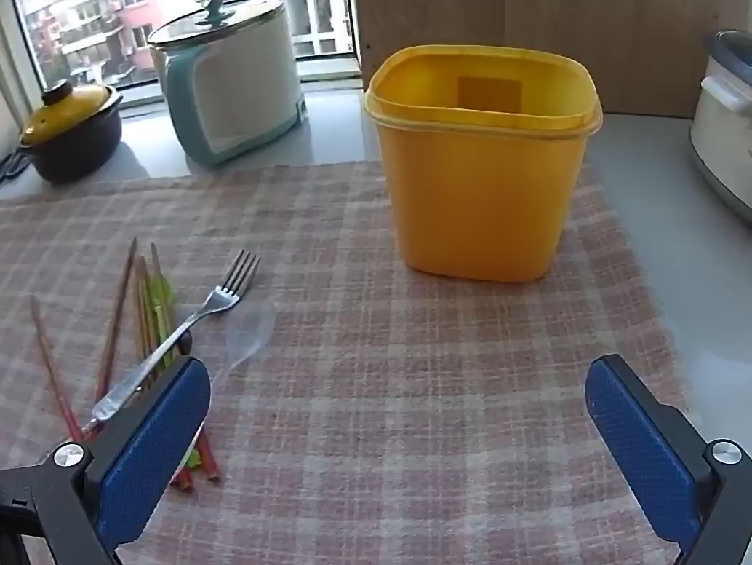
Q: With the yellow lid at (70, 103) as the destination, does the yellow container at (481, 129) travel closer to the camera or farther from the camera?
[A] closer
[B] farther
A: [B]
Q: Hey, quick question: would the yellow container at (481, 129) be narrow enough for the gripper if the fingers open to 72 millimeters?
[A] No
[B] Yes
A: [A]
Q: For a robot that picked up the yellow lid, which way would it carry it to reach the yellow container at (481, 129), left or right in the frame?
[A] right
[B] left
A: [A]
